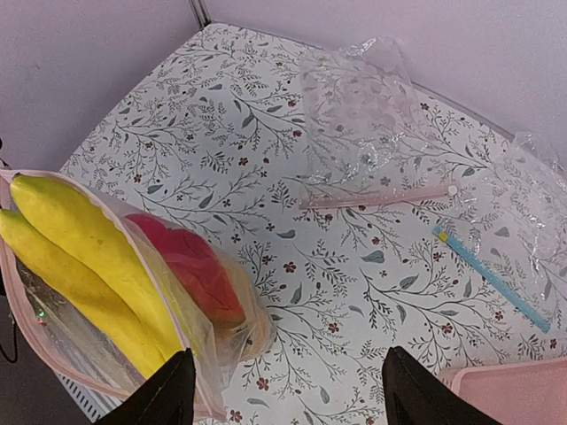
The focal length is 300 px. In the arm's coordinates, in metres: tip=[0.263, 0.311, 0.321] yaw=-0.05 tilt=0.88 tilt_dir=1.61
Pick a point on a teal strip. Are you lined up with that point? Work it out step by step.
Teal strip: pixel (455, 245)
Spot straight below the gripper: (315, 347)
Error right in the picture ≈ 0.220 m
Error up in the picture ≈ 0.123 m
Picture right, in the arm's axes = (cos(yaw), sin(yaw)) = (cos(-0.05), sin(-0.05)) = (0.999, -0.050)
Picture up, in the arm's axes = (-sin(yaw), cos(yaw)) = (0.050, 0.999)
Move = error right * picture right + error up * picture up = 0.220 * (0.999, -0.050) + 0.123 * (0.050, 0.999) = (0.226, 0.112) m
New position = tip + move = (0.263, 0.311) + (0.226, 0.112) = (0.489, 0.423) m
Length of the move = sqrt(0.226^2 + 0.112^2) = 0.252 m
Lined up (within 0.02 m)? 0.252 >= 0.02, so no
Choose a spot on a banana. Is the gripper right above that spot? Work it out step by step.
Banana: pixel (59, 270)
Spot straight below the gripper: (315, 347)
Error right in the picture ≈ -0.144 m
Error up in the picture ≈ 0.041 m
Picture right, in the arm's axes = (cos(yaw), sin(yaw)) = (cos(-0.05), sin(-0.05)) = (0.999, -0.050)
Picture up, in the arm's axes = (-sin(yaw), cos(yaw)) = (0.050, 0.999)
Move = error right * picture right + error up * picture up = -0.144 * (0.999, -0.050) + 0.041 * (0.050, 0.999) = (-0.142, 0.048) m
New position = tip + move = (0.263, 0.311) + (-0.142, 0.048) = (0.121, 0.359) m
Length of the move = sqrt((-0.142)^2 + 0.048^2) = 0.150 m
Lined up (within 0.02 m)? 0.150 >= 0.02, so no
